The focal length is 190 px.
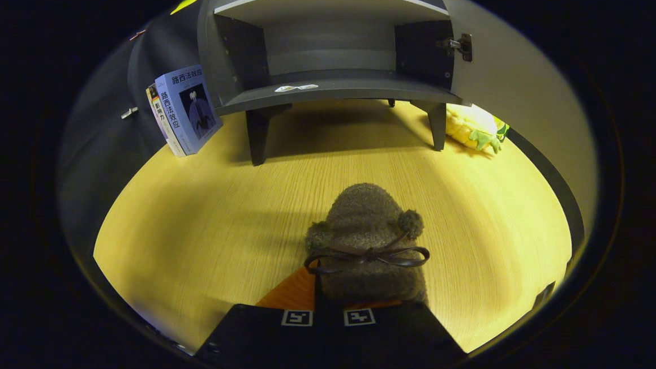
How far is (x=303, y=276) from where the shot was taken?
0.113 meters

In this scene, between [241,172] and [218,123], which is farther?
[218,123]

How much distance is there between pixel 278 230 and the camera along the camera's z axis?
7.70 inches

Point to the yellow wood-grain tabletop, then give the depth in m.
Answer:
(201, 240), 0.186 m

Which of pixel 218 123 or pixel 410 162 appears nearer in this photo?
pixel 410 162

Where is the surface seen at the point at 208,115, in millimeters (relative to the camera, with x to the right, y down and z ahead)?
(-320, -210, 386)

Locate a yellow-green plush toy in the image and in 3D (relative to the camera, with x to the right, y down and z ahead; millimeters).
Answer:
(475, 127), at (255, -115, 230)

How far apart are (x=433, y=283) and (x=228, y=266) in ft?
0.690

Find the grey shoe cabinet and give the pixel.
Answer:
(331, 90)

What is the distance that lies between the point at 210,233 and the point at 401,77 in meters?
0.427

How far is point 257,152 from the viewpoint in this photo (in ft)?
0.914

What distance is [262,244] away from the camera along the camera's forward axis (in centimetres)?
18.3

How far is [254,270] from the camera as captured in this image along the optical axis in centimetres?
15.9

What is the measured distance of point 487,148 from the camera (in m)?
0.249

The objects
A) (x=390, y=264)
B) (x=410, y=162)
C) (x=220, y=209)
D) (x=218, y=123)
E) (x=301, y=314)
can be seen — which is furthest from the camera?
(x=218, y=123)

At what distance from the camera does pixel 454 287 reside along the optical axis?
12.3 centimetres

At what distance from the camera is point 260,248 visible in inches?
7.06

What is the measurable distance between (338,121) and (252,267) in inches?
13.86

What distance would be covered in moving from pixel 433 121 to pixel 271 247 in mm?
310

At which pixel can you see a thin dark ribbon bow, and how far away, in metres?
(368, 255), 0.106 metres

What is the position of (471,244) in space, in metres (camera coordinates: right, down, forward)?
(0.162, 0.078, 0.154)
